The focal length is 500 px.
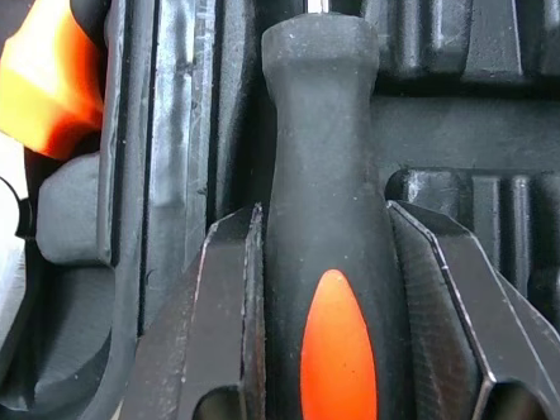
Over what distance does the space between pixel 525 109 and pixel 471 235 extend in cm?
5.6

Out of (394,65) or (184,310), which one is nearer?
(184,310)

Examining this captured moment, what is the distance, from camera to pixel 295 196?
3.29 inches

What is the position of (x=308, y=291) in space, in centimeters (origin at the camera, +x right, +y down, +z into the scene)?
(0.4, 1.2, 7.7)

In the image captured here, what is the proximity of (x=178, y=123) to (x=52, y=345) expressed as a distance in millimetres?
60

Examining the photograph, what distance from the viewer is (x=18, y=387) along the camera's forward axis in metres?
0.11

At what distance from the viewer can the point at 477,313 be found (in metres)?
0.06

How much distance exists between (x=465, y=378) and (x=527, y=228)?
0.196 feet

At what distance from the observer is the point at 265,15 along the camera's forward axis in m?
0.12

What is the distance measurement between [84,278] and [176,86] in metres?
0.05

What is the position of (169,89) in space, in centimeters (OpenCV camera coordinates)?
(-2.1, -2.3, 9.6)

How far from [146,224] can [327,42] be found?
48 millimetres

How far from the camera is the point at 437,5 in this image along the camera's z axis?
0.10m

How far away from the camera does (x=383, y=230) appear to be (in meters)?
0.08

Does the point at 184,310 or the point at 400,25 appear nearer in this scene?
the point at 184,310

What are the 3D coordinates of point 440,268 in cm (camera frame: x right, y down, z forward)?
(2.3, 0.8, 7.1)

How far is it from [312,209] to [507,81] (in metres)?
0.06

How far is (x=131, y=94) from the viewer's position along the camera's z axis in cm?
9.7

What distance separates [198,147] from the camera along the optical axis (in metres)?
0.10

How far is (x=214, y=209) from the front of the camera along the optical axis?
0.10 m
